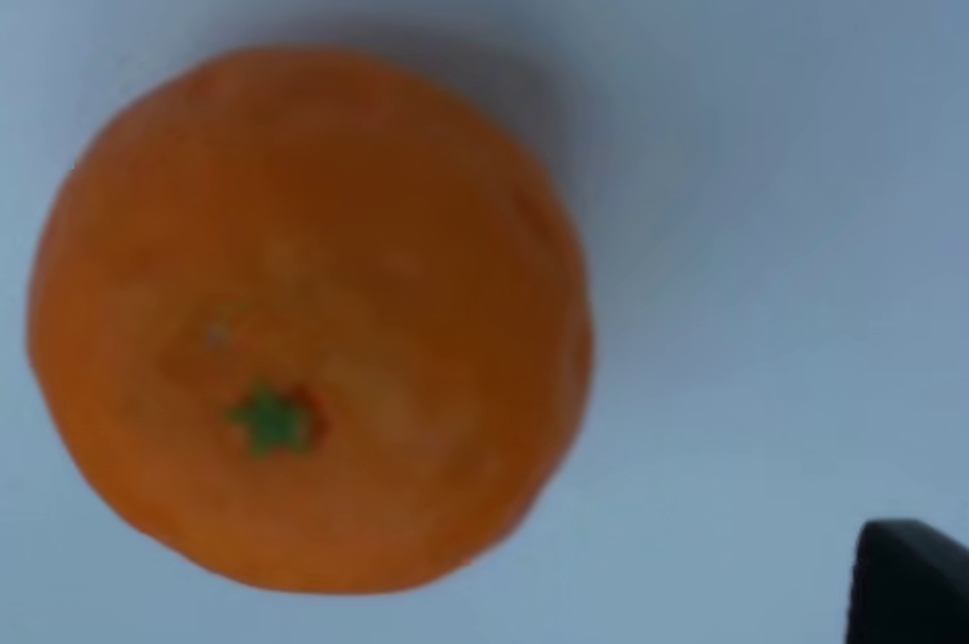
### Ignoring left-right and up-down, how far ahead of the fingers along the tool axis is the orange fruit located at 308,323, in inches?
around 1.3 in

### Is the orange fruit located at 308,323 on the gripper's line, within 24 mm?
yes

